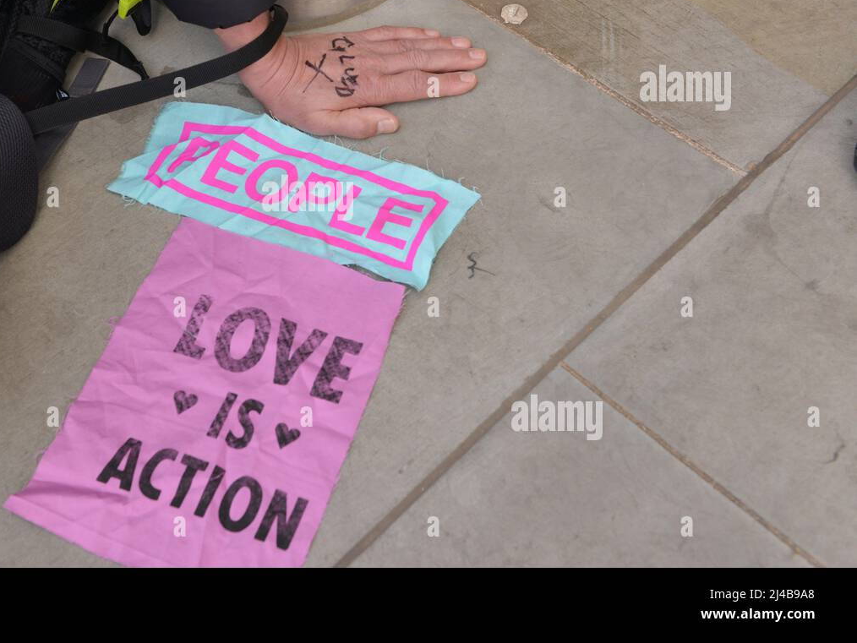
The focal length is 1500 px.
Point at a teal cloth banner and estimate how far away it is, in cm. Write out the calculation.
Location: (293, 190)
Edges: (145, 150), (451, 230)
Size in pixels = sqrt((451 - 145)^2 + (230 - 150)^2) = 316 px
Physical size ≈ 23.0 cm
Distance from the camera = focal length * physical size / size in pixels = 1500 * 23.0 / 316 = 109.2 cm
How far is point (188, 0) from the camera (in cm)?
106.6
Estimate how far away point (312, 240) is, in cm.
106.4
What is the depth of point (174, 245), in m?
1.08
